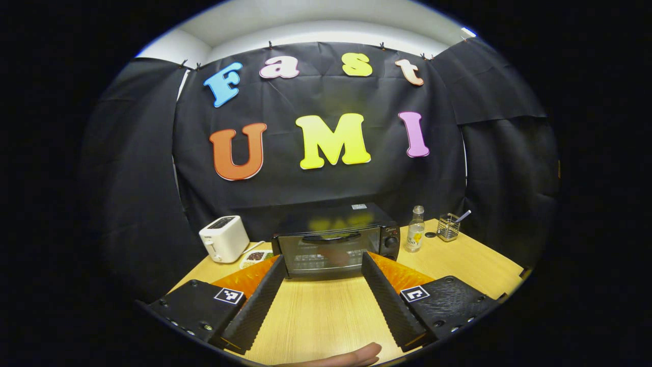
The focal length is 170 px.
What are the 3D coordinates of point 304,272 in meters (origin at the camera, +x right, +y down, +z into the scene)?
(-0.055, 0.279, 0.401)

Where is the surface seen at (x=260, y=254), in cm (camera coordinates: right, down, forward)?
(-24.6, 29.8, 54.8)

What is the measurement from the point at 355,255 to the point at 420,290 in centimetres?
35.4

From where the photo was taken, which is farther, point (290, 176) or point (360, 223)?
point (290, 176)

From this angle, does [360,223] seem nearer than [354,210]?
Yes

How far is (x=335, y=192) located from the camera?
0.73 metres

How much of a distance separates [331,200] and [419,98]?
2.709 ft

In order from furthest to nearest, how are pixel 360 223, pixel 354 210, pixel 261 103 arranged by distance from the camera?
pixel 261 103, pixel 354 210, pixel 360 223

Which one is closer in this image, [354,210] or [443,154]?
[354,210]

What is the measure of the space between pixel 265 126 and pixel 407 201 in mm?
819

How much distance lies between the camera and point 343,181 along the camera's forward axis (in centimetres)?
72.9

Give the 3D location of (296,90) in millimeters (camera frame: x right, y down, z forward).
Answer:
(-139, -554, 687)

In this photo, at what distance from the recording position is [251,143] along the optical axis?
68.7 centimetres

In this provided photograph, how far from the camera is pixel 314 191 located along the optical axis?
0.73 m

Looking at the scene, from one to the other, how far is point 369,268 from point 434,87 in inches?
46.96

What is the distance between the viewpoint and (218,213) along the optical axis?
68.2cm

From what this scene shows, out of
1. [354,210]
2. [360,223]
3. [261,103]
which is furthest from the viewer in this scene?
[261,103]

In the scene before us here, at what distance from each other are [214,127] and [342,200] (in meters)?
0.76

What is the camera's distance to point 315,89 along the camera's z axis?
0.70 meters

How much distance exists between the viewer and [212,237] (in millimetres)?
435

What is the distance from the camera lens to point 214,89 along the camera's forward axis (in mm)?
599

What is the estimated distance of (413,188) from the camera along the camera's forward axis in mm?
745

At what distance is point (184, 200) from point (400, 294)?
37.11 inches
